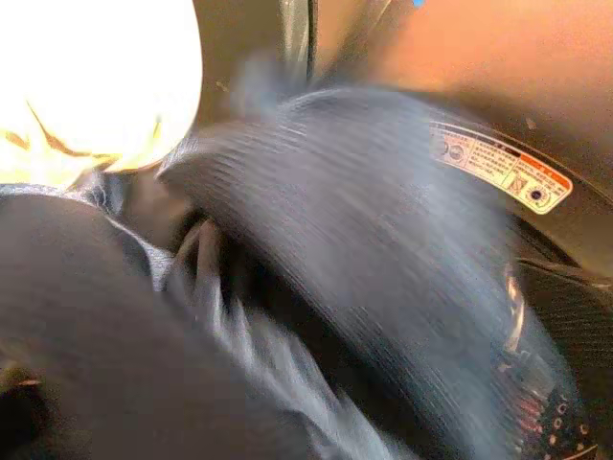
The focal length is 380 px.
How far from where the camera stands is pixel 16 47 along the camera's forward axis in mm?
191

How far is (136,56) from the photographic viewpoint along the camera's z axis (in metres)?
0.20

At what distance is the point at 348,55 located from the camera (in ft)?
0.63

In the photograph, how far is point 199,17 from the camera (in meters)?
0.19

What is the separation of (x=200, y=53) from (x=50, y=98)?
0.326 feet

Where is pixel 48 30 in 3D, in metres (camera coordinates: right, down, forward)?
(-0.129, -0.103, 0.187)

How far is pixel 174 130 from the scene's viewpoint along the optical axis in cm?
21.5

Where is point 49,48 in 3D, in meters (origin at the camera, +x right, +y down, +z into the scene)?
(-0.133, -0.097, 0.194)

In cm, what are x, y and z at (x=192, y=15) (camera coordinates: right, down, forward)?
(-5.6, -11.1, 19.0)

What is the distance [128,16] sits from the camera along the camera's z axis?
189 mm

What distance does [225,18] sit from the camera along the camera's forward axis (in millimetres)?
186

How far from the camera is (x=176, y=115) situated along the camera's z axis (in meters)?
0.20

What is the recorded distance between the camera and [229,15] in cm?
18.6
